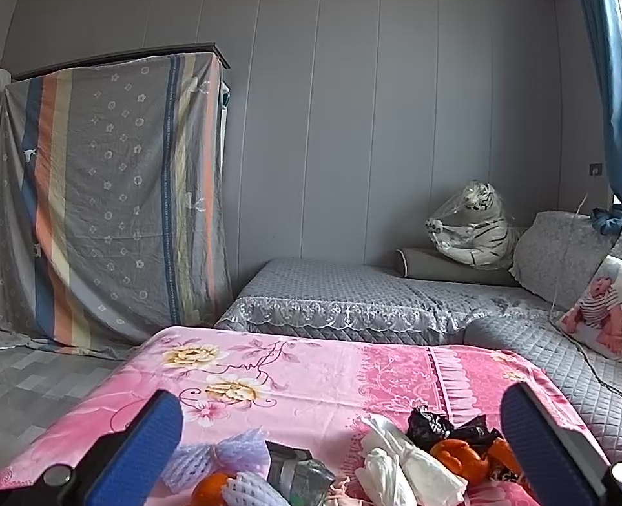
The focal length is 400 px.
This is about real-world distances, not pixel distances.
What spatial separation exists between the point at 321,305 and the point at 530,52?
7.726 feet

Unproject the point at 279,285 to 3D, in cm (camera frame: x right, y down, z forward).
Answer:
(-13.9, 14.1, 174.0)

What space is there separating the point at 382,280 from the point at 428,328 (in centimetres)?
59.2

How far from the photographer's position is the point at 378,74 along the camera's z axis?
2329mm

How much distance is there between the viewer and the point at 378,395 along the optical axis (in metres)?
0.56

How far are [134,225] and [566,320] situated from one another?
80.80 inches

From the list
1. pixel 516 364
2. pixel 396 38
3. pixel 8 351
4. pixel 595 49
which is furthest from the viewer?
pixel 396 38

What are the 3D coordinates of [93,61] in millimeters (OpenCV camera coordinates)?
(-1270, -1120, 1862)

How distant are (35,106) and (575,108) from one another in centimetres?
345.3

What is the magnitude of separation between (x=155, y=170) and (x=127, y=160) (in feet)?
0.59

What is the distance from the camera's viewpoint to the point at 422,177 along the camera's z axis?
2.40 meters

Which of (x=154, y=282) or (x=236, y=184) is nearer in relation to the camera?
(x=154, y=282)

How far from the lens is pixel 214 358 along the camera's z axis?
2.163 feet

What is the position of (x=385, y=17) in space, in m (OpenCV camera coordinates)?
(0.460, -1.578, 2.276)

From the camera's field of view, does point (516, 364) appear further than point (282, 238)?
No

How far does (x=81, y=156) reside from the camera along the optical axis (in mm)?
1900

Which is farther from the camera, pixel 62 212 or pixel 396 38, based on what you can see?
pixel 396 38

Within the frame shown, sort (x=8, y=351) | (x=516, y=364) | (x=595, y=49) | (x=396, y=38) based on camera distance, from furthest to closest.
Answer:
(x=396, y=38)
(x=8, y=351)
(x=595, y=49)
(x=516, y=364)

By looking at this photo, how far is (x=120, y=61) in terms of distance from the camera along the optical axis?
1.86 meters

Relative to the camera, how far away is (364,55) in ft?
7.59

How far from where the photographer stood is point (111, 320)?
1965 mm

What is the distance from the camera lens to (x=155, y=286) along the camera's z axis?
197.1 centimetres

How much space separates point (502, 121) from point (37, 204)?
2.97 metres
